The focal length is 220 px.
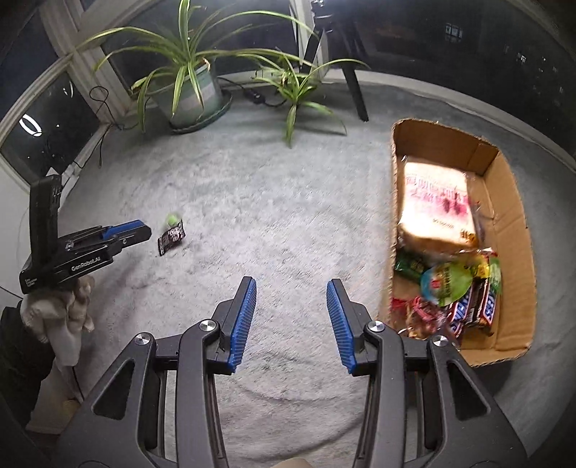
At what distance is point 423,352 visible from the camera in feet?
0.20

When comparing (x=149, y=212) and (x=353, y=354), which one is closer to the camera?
(x=353, y=354)

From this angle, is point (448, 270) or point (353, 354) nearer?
point (353, 354)

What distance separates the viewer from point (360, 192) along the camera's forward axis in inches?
10.02

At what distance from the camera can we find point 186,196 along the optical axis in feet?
0.98

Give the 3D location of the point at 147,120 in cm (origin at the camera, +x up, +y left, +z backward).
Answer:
(30.1, 39.7, -47.4)

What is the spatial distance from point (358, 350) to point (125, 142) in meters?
0.67

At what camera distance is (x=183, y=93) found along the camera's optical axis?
0.30 metres

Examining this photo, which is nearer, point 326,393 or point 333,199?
point 326,393

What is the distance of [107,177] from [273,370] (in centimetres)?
53.7

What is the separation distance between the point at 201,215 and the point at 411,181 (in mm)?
255

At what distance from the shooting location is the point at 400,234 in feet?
0.57

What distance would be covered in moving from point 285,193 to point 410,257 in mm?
163

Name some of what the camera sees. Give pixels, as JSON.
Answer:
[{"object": "box", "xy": [511, 230]}]

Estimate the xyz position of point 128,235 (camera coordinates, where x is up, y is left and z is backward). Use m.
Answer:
(-0.009, 0.179, -0.199)

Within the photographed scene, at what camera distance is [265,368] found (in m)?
0.18

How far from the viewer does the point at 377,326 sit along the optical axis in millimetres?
75

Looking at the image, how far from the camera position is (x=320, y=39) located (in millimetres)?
224
